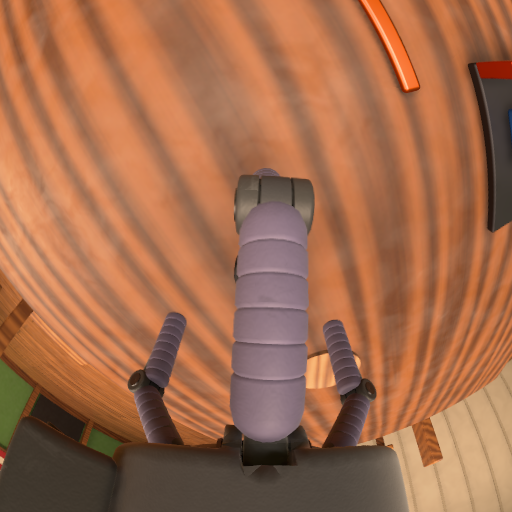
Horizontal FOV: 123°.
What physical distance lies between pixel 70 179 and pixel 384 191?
0.273 metres

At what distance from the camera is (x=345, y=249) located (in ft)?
0.655

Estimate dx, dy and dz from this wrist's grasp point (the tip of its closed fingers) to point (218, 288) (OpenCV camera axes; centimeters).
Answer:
(-3.7, 1.3, 9.3)

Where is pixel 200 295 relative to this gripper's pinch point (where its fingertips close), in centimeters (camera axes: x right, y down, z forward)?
(-5.6, 2.1, 9.9)

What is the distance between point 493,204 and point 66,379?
370.8 centimetres

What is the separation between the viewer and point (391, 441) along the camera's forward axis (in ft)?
8.583

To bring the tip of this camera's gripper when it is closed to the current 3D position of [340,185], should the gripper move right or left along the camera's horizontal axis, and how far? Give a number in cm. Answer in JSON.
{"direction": "right", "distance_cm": 6.4}

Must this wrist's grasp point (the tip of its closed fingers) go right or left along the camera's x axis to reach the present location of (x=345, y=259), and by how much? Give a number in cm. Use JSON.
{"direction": "right", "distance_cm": 7.9}

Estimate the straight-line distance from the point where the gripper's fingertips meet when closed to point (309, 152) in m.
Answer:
0.103

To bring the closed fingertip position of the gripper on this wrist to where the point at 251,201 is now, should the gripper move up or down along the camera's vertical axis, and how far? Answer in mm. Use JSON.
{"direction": "up", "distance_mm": 28}

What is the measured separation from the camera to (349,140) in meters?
0.151

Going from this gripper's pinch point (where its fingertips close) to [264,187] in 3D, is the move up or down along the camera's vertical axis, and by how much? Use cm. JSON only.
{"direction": "up", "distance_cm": 3.1}

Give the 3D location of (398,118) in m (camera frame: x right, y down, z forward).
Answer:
(0.108, -0.105, 0.138)

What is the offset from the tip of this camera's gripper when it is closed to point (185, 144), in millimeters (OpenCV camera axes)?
(-52, -98, 25)

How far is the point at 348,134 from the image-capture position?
149 millimetres

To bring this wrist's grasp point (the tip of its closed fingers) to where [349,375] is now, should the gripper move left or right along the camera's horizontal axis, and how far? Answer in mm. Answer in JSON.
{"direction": "right", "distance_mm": 47}

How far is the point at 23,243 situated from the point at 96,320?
14.2cm

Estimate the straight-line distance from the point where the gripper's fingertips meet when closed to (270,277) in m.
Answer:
0.092

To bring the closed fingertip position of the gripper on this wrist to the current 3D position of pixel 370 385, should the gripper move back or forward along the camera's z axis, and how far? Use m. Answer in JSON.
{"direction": "back", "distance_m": 0.027}

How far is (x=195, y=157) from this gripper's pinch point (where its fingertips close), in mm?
104
